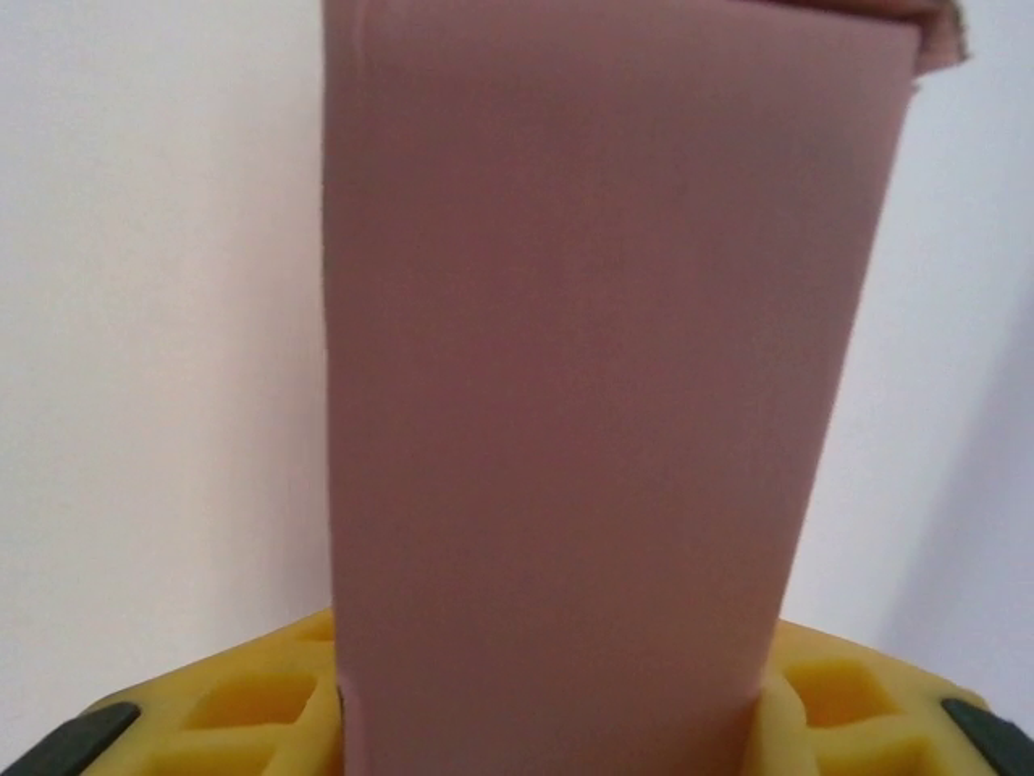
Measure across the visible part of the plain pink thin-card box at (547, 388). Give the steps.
True span ≈ 4.4 cm
Edges: (328, 388), (836, 388)
Apparent span = 836 - 328 = 508 px
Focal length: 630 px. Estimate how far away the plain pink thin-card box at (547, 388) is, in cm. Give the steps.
Distance = focal length · true span / apparent span = 630 · 4.4 / 508 = 5.5 cm
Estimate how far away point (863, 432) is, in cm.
33.1
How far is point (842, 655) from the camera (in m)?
0.072
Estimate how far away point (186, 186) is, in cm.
11.3
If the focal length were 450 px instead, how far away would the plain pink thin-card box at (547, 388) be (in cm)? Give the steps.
Distance = focal length · true span / apparent span = 450 · 4.4 / 508 = 3.9 cm
